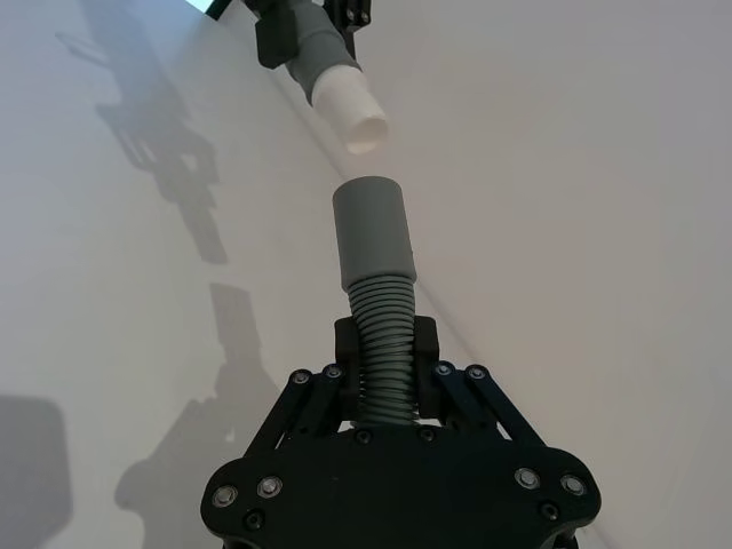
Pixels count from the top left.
Question: From this vantage point, how far off is the surface at <486, 61> in centimeters?
Answer: 55.1 centimeters

Question: Compute the depth of the surface at <379, 302> in camera coordinates. [centimeters]
Answer: 16.2 centimeters

Question: What's the depth to the surface at <555, 386> in centimeters?
Answer: 53.6 centimeters

